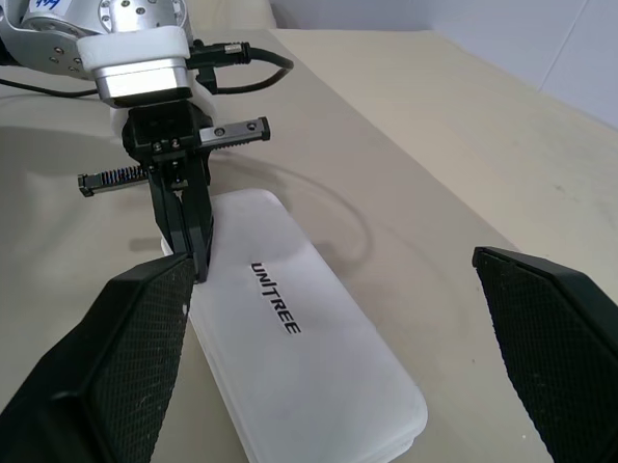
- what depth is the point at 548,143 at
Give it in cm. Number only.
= 48.0
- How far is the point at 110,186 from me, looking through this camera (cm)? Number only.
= 25.4
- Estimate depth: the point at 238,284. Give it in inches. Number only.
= 9.3
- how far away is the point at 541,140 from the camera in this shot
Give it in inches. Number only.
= 19.1
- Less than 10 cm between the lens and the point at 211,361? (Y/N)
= N.
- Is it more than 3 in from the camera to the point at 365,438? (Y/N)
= Y.
